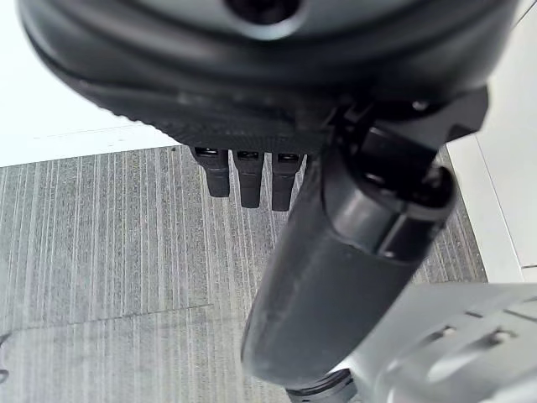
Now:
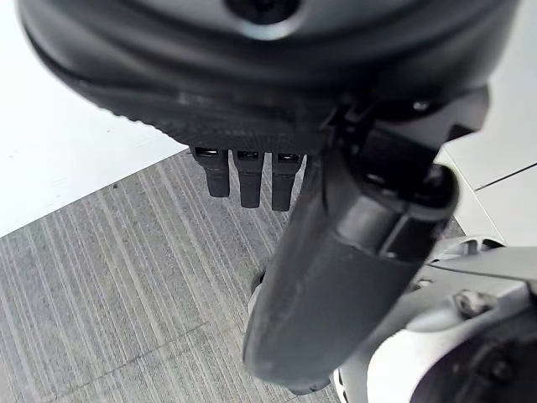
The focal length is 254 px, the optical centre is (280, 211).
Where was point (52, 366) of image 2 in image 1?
[52, 294]
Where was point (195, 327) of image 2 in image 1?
[199, 305]
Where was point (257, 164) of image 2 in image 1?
on the gripper
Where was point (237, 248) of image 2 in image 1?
[263, 244]
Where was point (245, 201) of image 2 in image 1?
on the gripper
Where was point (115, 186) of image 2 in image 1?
[172, 149]
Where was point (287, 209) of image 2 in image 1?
on the gripper
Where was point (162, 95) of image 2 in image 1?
on the gripper
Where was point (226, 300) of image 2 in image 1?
[236, 290]
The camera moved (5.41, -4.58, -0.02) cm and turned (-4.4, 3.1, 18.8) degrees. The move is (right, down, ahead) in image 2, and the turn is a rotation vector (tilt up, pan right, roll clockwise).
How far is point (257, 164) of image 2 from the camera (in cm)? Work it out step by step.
Match in image 1: it moves with the camera, so can't triangulate
Estimated depth ≈ 12.4 cm
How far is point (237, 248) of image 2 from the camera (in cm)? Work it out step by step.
Match in image 1: (263, 244)
Lens distortion: small
Corrected for the turn = (263, 244) rotated by (4.4, -3.1, -18.8) degrees = (258, 231)
Disparity in x = 258 - 237 = 21 px
Pixels from centre = 258 - 280 = -22 px
Depth = (focal length * move right - pixels from centre * move ahead) / disparity = (254 * 5.41 - (-22) * (-0.02)) / 21 = (1374.14 - 0.44) / 21 = 1373.7 / 21 = 65.4 cm
